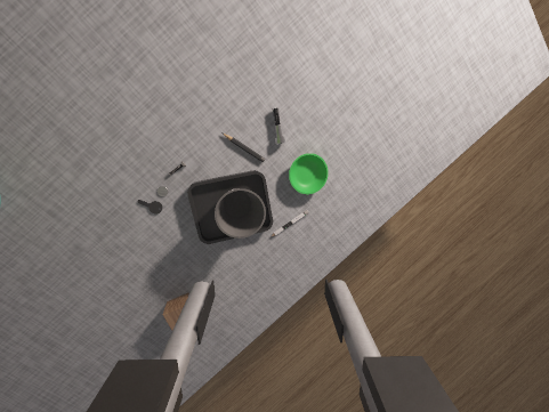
(1) How much distance separates the camera from the tray at (210, 194)?
1: 28.9 cm
2: 49.2 cm
Solution: 2
(2) What's the distance from my viewpoint to the coin at (162, 191)?
1: 47.4 cm
2: 76.4 cm
3: 29.5 cm
4: 123.0 cm
Solution: 1
(3) Camera-to-pencil at (244, 147) range?
1: 25.1 cm
2: 48.1 cm
Solution: 2
(4) The tray at (210, 194) and the cup at (240, 213): distance?
1: 12.5 cm
2: 6.7 cm
Solution: 2
(5) distance camera the bolt at (277, 127)
1: 29.4 cm
2: 47.9 cm
3: 18.1 cm
4: 11.1 cm
Solution: 2
(6) I need the actual distance from the pencil at (244, 147) to the coin at (162, 191), not the on-screen one.
1: 16.8 cm
2: 4.1 cm
3: 8.3 cm
4: 33.9 cm
Solution: 1
(7) How far into the scene is the key at (152, 206), counting from the camera?
1: 47.5 cm
2: 23.0 cm
Solution: 1
